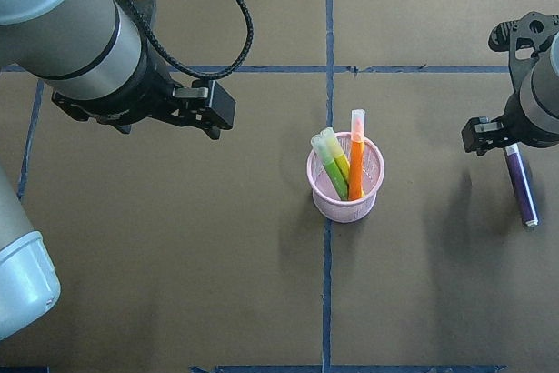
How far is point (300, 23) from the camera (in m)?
0.93
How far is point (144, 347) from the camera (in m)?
0.76
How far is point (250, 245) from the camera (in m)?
0.81
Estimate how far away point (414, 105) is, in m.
0.88
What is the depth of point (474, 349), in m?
0.77
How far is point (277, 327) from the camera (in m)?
0.77
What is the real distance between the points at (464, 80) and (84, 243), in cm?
55.2
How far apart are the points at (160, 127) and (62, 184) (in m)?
0.14
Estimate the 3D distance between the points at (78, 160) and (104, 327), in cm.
22.5
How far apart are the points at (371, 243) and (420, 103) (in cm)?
20.9
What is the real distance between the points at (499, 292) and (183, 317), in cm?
39.1
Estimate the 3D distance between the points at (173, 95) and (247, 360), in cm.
37.8
